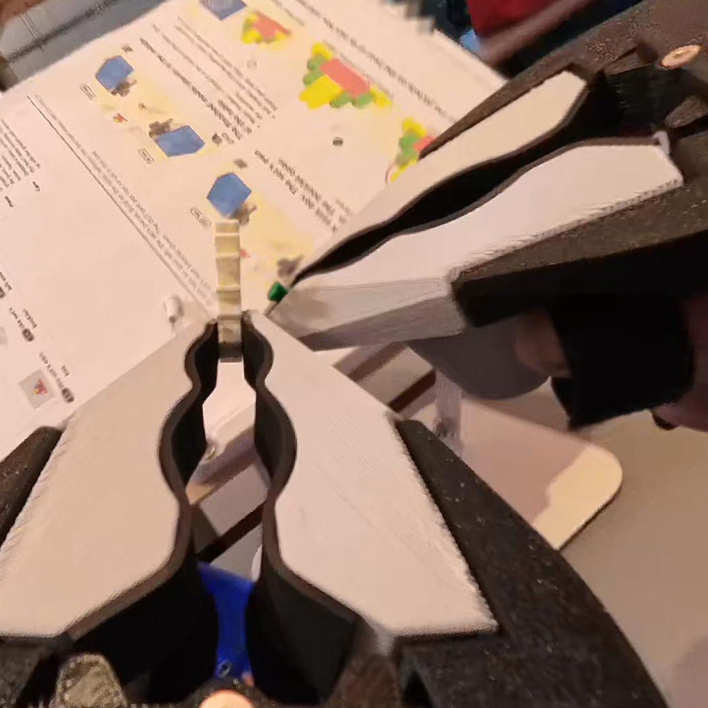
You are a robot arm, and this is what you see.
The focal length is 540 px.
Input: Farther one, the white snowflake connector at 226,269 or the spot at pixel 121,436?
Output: the white snowflake connector at 226,269
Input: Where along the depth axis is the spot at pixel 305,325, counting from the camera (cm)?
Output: around 15 cm
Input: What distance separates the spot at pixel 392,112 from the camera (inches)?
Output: around 14 in
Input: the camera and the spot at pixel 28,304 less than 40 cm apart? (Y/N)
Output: Y
